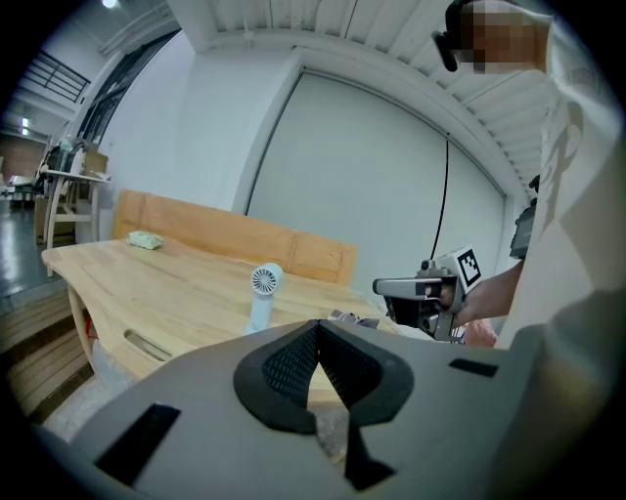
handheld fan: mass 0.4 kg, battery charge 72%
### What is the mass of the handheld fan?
0.4 kg

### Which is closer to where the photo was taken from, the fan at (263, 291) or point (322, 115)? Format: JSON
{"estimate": "fan at (263, 291)"}

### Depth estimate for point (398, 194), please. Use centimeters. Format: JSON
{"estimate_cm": 118}

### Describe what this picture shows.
A fisheye view past a gripper shows a wooden table with a small light-blue handheld fan and a green packet on it, while a person at the right holds another gripper-like device.

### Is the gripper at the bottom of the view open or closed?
It looks open.

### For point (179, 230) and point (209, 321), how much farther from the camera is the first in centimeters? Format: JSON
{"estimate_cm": 48}

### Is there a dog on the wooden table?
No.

